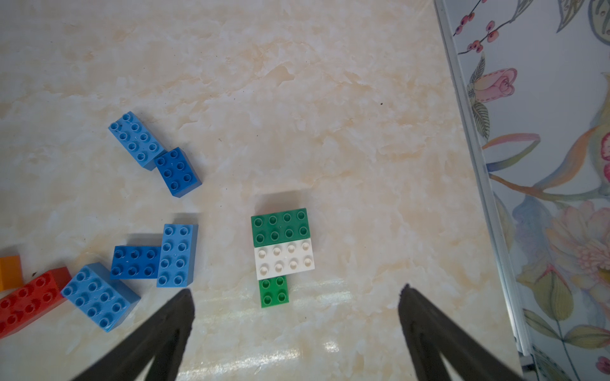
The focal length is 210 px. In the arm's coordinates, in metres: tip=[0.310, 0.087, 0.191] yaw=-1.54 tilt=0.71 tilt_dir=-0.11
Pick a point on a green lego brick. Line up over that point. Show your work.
Green lego brick: at (284, 226)
Where the gripper would land: (283, 267)
Error right in the image ≈ 0.000 m
Error up in the image ≈ 0.042 m
Image right, in the arm's axes = (cos(yaw), sin(yaw)) = (cos(-1.54), sin(-1.54)) = (0.031, -1.000)
Image up, in the arm's axes = (-sin(yaw), cos(yaw)) = (1.000, 0.031)
Move = error right × image right + error up × image up = 0.000 × (0.031, -1.000) + 0.042 × (1.000, 0.031) = (0.042, 0.001) m
New position = tip + move = (0.310, 0.087) + (0.042, 0.001) = (0.352, 0.088) m
Distance to move = √(0.042² + 0.001²) = 0.042 m
Lined up before moving (within 0.02 m)? 0.042 ≥ 0.02, so no
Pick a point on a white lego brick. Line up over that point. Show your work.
White lego brick: at (284, 258)
Where the gripper would land: (283, 267)
Error right in the image ≈ 0.001 m
Error up in the image ≈ 0.009 m
Image right, in the arm's axes = (cos(yaw), sin(yaw)) = (cos(-1.54), sin(-1.54)) = (0.031, -1.000)
Image up, in the arm's axes = (-sin(yaw), cos(yaw)) = (1.000, 0.031)
Move = error right × image right + error up × image up = 0.001 × (0.031, -1.000) + 0.009 × (1.000, 0.031) = (0.009, -0.001) m
New position = tip + move = (0.310, 0.087) + (0.009, -0.001) = (0.319, 0.086) m
Distance to move = √(0.009² + (-0.001)²) = 0.009 m
Lined up before moving (within 0.02 m)? 0.009 < 0.02, so yes
